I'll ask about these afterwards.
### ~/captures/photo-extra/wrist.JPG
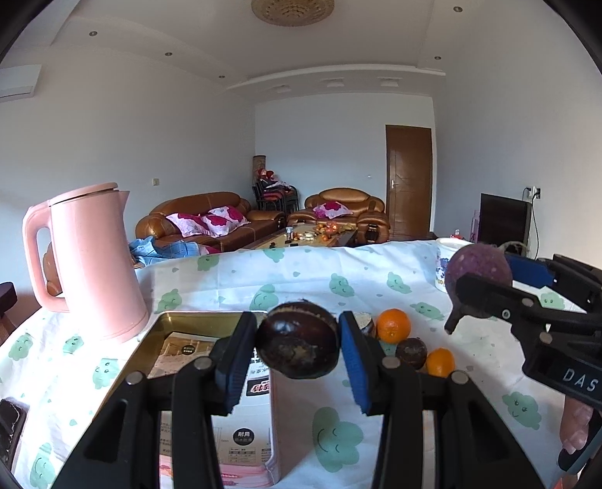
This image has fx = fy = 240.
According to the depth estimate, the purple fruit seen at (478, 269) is 0.1m from the camera.
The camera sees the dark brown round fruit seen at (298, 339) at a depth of 0.1m.
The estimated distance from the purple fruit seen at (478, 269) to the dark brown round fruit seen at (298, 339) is 0.1m.
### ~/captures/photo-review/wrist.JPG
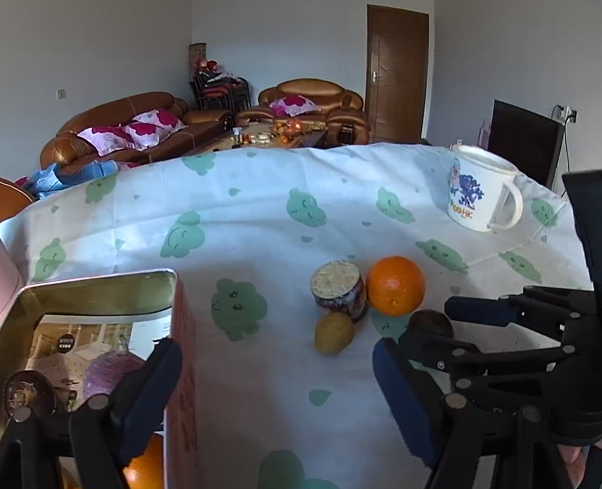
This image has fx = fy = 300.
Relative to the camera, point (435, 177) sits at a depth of 0.4m.
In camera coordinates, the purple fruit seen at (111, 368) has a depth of 0.1m.
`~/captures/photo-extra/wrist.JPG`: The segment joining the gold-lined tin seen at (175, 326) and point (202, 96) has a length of 3.9m.
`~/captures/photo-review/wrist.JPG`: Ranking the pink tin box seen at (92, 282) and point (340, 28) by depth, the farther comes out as point (340, 28).
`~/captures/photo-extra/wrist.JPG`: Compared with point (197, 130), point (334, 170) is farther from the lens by 1.2m.
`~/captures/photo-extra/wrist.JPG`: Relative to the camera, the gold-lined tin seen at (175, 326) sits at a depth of 0.3m.
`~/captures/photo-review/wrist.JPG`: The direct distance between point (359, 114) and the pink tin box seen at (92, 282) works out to 3.5m.
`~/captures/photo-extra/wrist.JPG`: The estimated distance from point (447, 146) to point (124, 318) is 4.1m.
